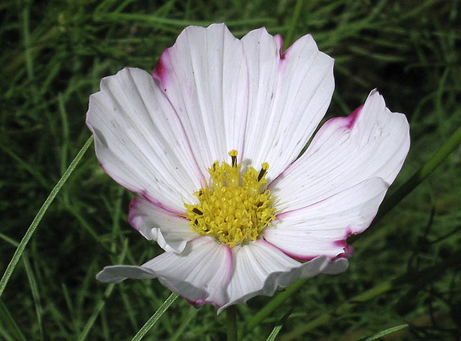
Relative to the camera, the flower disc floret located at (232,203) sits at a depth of 0.18 m.
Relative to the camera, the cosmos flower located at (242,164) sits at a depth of 0.19 m.
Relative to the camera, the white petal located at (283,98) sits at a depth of 0.19 m.
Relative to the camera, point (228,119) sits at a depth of 0.19 m.
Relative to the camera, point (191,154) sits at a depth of 0.19 m.
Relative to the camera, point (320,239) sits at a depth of 0.17 m.
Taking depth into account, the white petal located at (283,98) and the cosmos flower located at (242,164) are 0.02 m apart.
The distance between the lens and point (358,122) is 0.18 m.
